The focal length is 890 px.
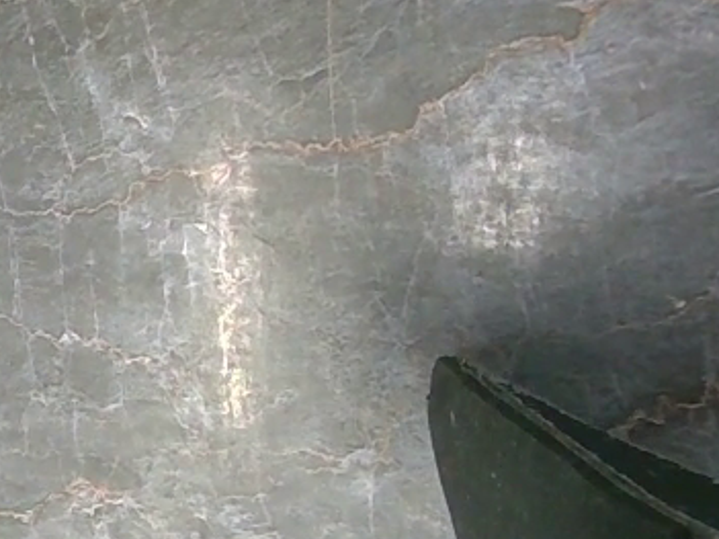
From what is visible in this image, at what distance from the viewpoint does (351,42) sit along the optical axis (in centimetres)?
16.0

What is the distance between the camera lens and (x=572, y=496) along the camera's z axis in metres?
0.10

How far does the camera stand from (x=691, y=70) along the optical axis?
0.13 metres

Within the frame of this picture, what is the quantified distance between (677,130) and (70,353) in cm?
14.6

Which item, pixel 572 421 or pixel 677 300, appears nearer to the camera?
pixel 572 421

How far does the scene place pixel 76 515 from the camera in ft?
0.72

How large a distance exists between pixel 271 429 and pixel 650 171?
88 millimetres

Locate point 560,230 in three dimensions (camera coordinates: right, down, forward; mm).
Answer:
(30, -6, 146)

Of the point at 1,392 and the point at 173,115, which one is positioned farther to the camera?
the point at 1,392

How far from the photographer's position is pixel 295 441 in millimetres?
179

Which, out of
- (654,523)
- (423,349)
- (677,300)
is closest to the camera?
(654,523)

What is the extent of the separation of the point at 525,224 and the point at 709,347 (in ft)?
0.10

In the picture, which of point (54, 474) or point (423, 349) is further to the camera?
point (54, 474)

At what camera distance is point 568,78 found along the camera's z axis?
0.465ft

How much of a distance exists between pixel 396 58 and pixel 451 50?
0.034 feet

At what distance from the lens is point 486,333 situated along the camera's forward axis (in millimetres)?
154

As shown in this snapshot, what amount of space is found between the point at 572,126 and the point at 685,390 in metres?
0.04

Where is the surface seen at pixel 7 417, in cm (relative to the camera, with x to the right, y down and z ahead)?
(-9.7, 4.1, 23.2)

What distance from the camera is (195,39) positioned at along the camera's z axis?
179 millimetres

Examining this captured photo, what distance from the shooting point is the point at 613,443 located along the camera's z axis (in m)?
0.11

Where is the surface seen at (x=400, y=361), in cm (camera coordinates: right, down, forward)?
(0.7, 1.7, 16.4)

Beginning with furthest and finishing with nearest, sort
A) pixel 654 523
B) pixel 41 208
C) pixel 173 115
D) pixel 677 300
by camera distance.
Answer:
pixel 41 208 > pixel 173 115 > pixel 677 300 > pixel 654 523

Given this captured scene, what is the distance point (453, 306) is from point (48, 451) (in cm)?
12.6
